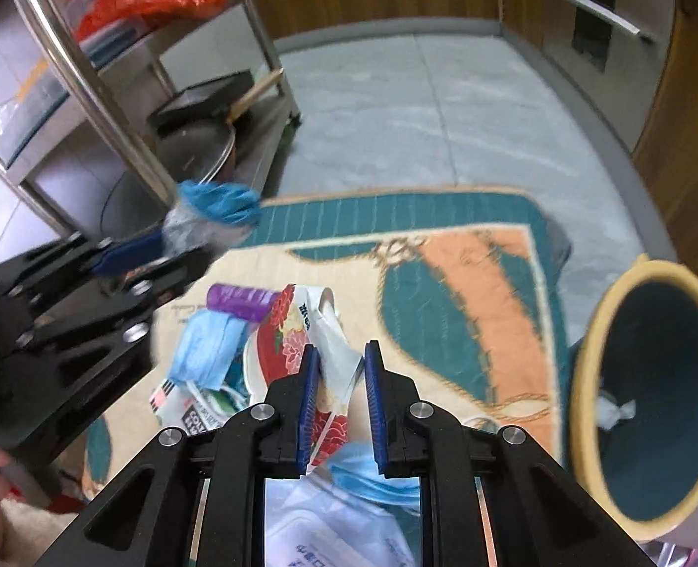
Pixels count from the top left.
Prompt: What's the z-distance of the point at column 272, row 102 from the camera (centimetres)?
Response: It's about 70.8cm away.

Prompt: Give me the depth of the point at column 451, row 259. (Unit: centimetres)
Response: It's roughly 26.0cm from the lens.

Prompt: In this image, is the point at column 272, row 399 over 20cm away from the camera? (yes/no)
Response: No.

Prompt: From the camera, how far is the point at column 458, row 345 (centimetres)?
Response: Looks like 22.8cm.

